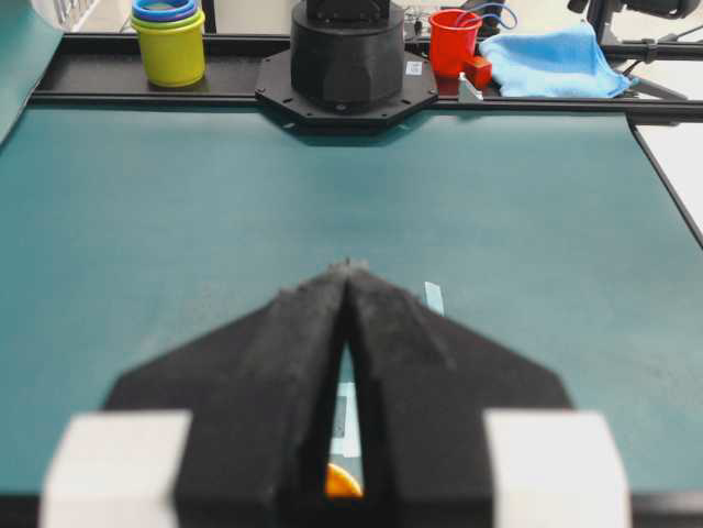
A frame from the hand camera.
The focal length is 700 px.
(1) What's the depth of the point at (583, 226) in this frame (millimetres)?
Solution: About 538 millimetres.
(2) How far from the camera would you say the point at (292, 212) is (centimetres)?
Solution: About 54.7 centimetres.
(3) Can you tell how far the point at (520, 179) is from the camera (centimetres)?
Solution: About 58.8 centimetres.
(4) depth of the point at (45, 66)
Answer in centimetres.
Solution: About 72.8 centimetres.
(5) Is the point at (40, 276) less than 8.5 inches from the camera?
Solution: No.
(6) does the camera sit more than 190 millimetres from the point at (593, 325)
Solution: Yes.
